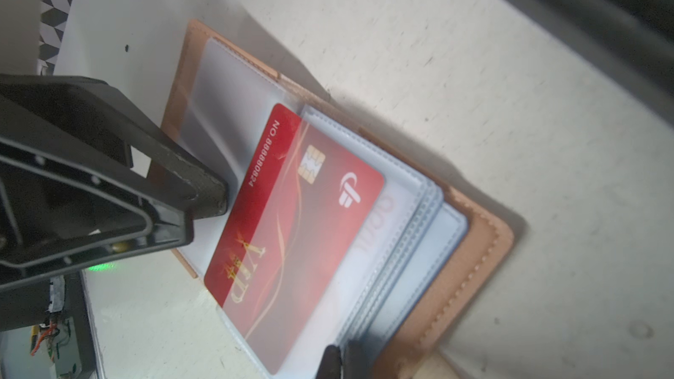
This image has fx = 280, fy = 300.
1. I'd like the real length of the red plastic VIP card, please. Tell me briefly.
3.4 inches, roughly.
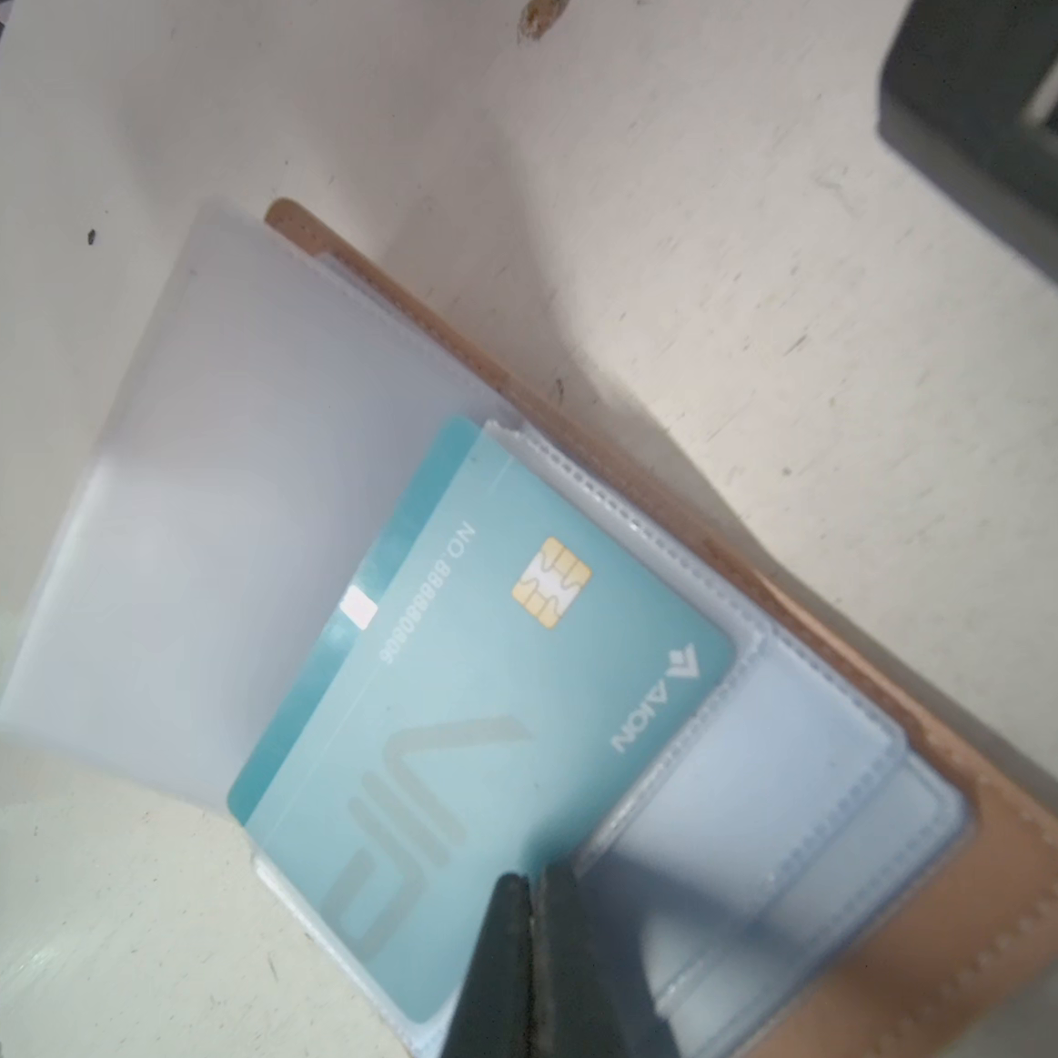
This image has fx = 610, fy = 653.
2. I'd like the real length of the teal VIP card, please. Tell me briefly.
2.8 inches, roughly.
